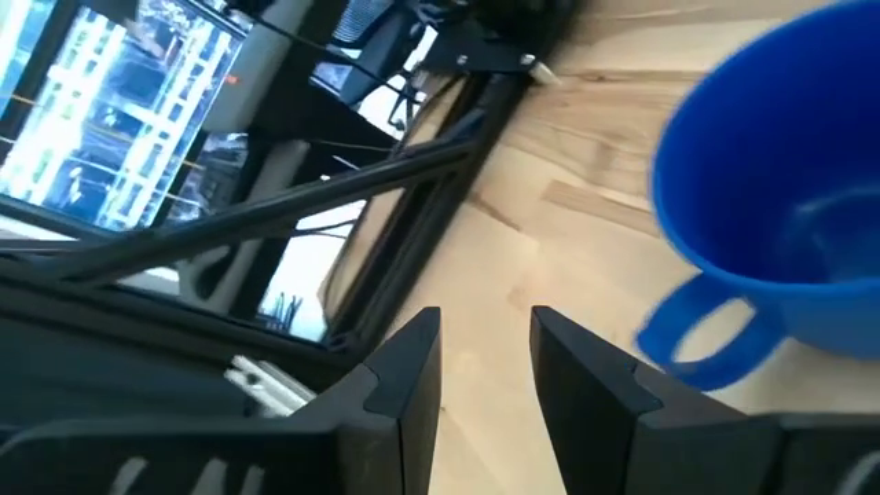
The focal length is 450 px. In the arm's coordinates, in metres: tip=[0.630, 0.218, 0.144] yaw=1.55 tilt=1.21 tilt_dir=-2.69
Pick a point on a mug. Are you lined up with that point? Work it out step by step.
Mug: pixel (765, 180)
Spot straight below the gripper: (744, 425)
Offset right in the image ≈ 0.054 m
Offset up in the image ≈ 0.072 m
Image right, in the arm's axes = (cos(yaw), sin(yaw)) = (cos(1.55), sin(1.55)) = (0.021, 1.000)
Image up, in the arm's axes = (-sin(yaw), cos(yaw)) = (-1.000, 0.021)
Move = offset right * image right + offset up * image up = 0.054 * (0.021, 1.000) + 0.072 * (-1.000, 0.021) = (-0.071, 0.056) m
Goal = tip + move = (0.630, 0.218) + (-0.071, 0.056) = (0.559, 0.274) m
Distance to move = sqrt((-0.071)^2 + 0.056^2) = 0.090 m
Lined up (within 0.02 m)? 0.090 >= 0.02, so no
